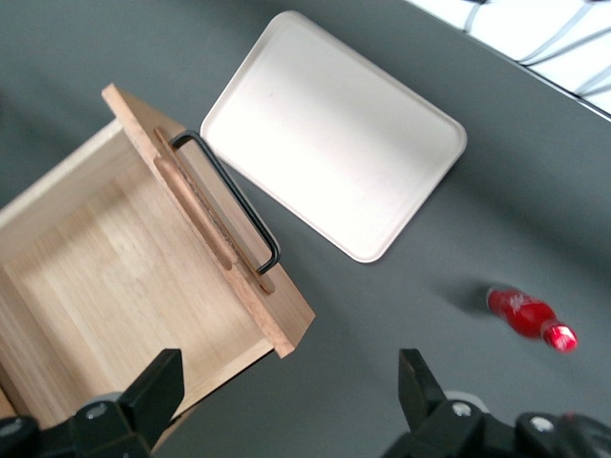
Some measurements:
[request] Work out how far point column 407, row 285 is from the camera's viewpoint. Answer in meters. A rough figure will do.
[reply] around 0.61 meters
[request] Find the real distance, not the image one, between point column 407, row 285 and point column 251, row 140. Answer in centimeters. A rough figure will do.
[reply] around 36 centimeters
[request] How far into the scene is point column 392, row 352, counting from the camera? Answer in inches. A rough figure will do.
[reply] around 24 inches
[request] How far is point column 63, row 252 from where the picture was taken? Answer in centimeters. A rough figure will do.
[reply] around 46 centimeters
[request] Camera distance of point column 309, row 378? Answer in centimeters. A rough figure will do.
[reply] around 63 centimeters
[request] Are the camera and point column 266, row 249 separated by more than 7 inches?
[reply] yes
